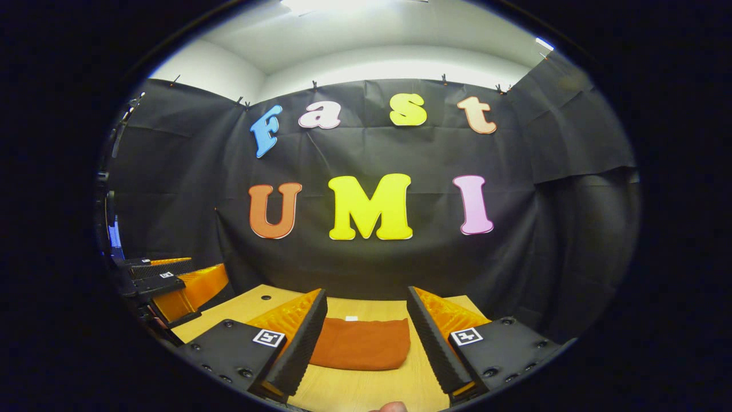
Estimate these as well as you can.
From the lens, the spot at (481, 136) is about 77.3 centimetres away.
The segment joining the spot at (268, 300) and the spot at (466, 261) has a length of 97.2 centimetres.
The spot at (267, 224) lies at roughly 83.5 centimetres from the camera.
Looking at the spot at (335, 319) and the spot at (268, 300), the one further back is the spot at (268, 300).
